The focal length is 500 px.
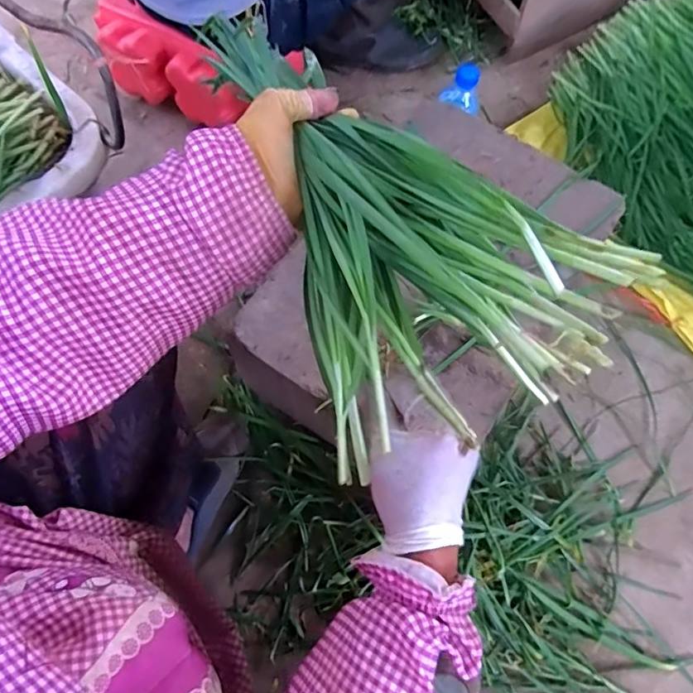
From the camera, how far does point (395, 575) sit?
0.289 m

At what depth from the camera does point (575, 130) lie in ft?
2.977

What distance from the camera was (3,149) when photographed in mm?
405

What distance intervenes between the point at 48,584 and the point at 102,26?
0.919 meters

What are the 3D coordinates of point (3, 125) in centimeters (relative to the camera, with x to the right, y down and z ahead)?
(-27.9, -17.9, 40.2)

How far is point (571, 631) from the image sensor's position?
2.068 ft

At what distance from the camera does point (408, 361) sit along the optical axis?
32.4 cm

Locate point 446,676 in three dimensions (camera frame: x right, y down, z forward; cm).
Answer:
(11.5, 38.2, 56.5)

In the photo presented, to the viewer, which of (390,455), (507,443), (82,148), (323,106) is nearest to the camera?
(390,455)

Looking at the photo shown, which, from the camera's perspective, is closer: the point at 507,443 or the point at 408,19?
the point at 507,443

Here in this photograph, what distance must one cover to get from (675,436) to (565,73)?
2.247ft

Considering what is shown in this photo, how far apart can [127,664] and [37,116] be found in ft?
1.398

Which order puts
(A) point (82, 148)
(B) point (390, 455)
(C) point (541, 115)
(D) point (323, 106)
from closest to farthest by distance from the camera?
(B) point (390, 455)
(D) point (323, 106)
(A) point (82, 148)
(C) point (541, 115)

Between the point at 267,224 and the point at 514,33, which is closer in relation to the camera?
the point at 267,224

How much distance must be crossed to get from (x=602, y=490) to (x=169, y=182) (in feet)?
2.234

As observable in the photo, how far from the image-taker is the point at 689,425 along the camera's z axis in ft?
2.450

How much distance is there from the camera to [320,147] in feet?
1.095

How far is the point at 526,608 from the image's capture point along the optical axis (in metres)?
0.630

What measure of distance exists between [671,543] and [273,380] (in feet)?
1.932

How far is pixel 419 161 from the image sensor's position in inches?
11.90

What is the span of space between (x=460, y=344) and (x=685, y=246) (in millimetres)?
517

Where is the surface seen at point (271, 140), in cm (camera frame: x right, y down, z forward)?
(-4.9, -13.2, 32.6)

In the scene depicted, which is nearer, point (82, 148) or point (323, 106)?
point (323, 106)
